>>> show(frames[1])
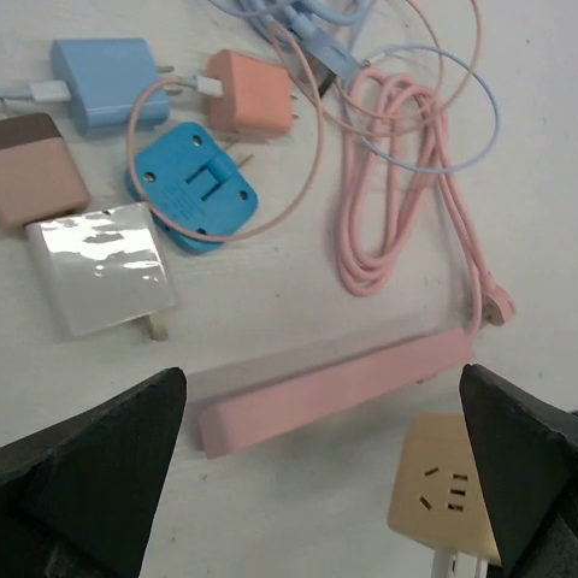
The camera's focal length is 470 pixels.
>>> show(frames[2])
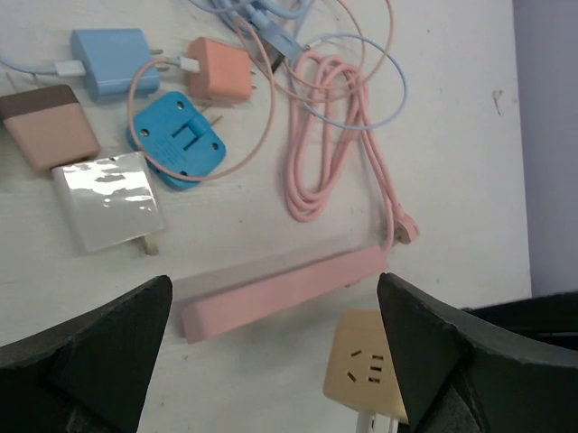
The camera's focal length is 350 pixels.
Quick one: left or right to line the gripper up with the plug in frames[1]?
Left
